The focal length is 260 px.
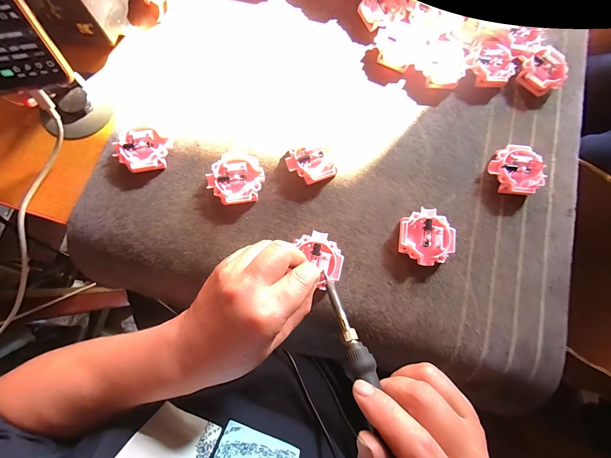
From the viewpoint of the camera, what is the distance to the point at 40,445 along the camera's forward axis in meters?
0.206

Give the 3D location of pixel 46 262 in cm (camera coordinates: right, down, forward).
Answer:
(-54.0, 7.0, 53.5)

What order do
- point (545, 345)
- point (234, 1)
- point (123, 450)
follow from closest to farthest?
point (123, 450), point (545, 345), point (234, 1)

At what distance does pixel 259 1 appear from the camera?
31.6 centimetres

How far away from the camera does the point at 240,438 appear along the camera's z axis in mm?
255

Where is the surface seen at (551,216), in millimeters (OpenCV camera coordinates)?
(259, -14, 271)

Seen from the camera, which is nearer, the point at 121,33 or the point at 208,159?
the point at 208,159

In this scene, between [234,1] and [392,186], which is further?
[234,1]

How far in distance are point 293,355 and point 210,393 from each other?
0.123 meters

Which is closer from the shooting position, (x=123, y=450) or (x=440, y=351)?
(x=123, y=450)

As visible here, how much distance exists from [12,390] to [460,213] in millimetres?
437

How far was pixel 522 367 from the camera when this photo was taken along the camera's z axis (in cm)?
24.2

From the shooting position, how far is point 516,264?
0.258m

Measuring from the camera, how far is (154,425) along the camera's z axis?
0.223m

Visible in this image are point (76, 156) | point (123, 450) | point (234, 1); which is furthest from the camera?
point (234, 1)

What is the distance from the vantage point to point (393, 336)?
24.6 cm

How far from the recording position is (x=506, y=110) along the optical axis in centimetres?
29.4

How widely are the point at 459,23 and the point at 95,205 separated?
45.0 centimetres

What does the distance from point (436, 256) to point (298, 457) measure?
0.241m

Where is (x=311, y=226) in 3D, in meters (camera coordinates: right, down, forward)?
(0.006, -0.002, 0.262)

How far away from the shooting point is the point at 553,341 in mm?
245

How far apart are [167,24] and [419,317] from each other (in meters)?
0.440

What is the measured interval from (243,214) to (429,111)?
23.8cm
